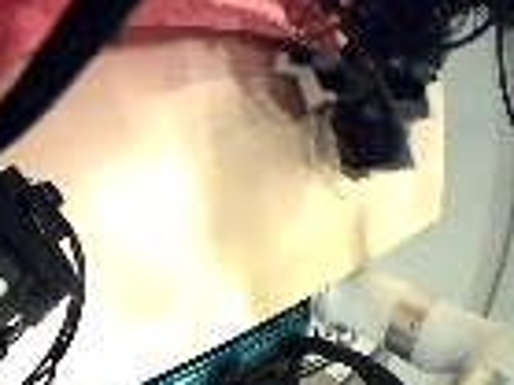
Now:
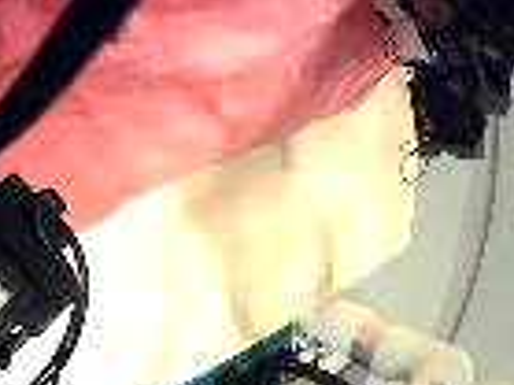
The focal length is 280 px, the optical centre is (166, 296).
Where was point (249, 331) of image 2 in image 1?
[253, 304]
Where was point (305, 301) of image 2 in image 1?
[326, 269]
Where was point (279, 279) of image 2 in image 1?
[293, 232]
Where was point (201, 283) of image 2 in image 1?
[179, 223]
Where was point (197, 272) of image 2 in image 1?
[172, 205]
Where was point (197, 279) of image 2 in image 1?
[173, 216]
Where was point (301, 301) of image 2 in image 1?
[322, 269]
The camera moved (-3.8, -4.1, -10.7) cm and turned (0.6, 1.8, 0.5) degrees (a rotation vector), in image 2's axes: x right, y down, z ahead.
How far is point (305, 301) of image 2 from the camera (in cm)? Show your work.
In image 1: (326, 269)
Lens distortion: too large to triangulate
Estimated depth ≈ 43.5 cm
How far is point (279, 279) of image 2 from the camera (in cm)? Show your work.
In image 1: (293, 232)
Lens distortion: too large to triangulate
Estimated depth ≈ 38.5 cm
